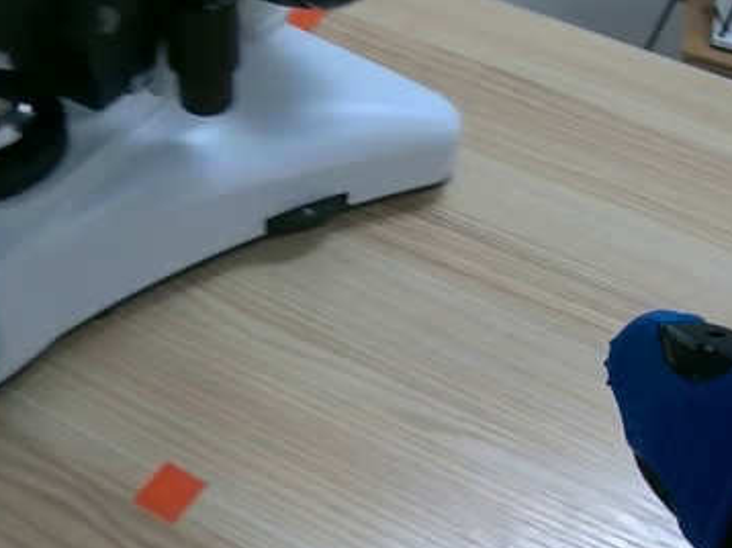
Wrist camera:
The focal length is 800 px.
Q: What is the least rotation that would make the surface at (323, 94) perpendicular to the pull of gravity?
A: 15°
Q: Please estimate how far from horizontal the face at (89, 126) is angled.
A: 12°
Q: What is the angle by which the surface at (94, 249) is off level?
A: 80°
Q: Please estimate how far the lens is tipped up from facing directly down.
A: 41°
